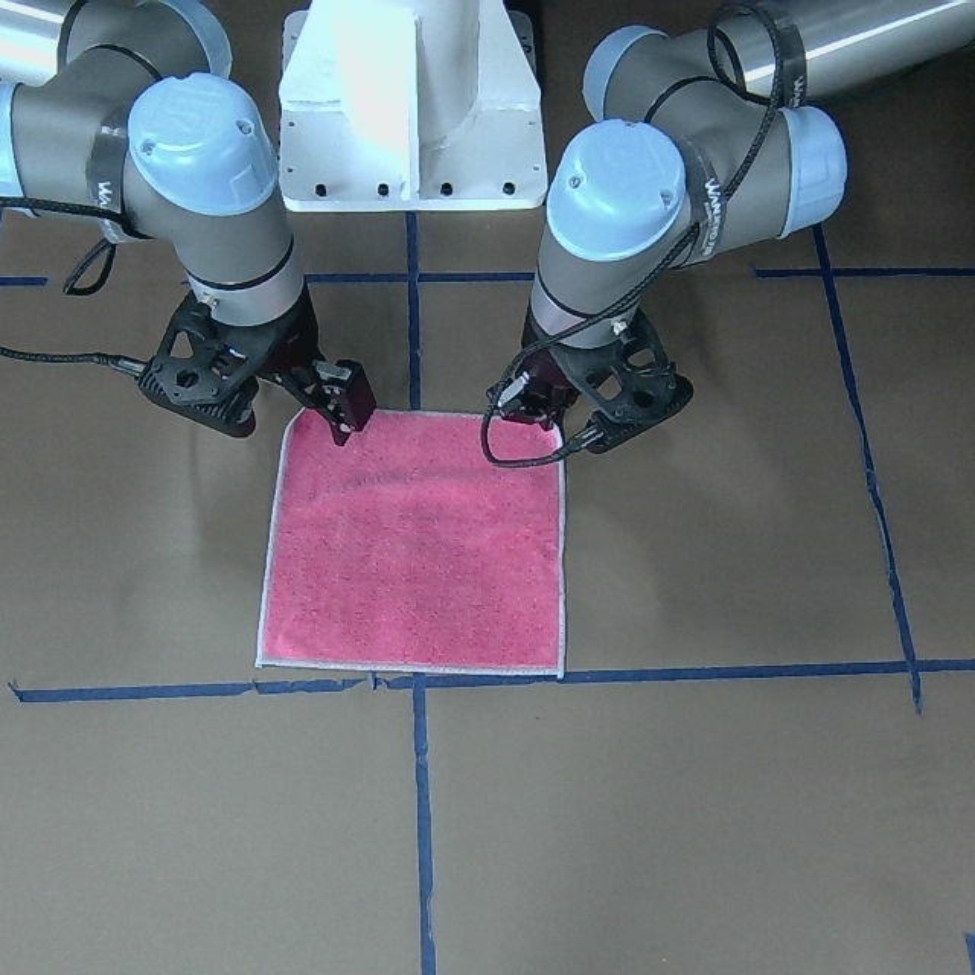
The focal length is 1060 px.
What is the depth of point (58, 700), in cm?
81.5
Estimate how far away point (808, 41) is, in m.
0.74
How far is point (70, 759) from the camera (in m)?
0.80
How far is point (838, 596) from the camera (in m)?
0.88
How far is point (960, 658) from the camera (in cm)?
86.2
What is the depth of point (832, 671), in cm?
84.9
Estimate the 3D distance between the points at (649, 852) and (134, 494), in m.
0.51
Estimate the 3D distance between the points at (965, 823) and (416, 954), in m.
0.43
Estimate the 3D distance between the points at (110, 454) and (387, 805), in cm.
38.7
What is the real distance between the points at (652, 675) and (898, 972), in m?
0.27
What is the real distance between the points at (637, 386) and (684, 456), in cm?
19.8
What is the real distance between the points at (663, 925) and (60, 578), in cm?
54.2
